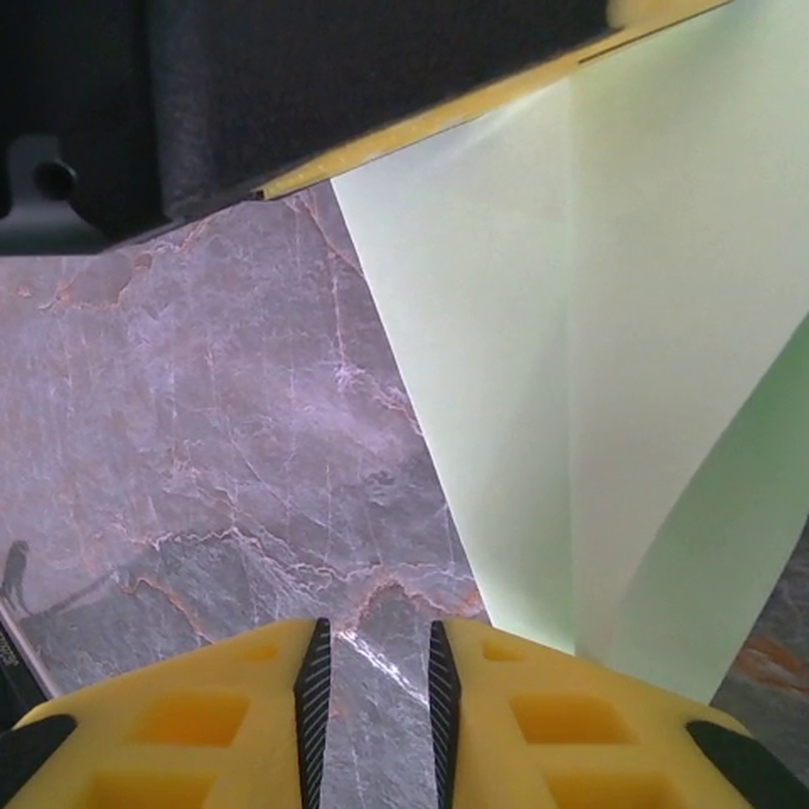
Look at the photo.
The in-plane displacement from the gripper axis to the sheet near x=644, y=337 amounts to 35 millimeters right and 41 millimeters up.
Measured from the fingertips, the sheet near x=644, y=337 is 56 millimeters away.
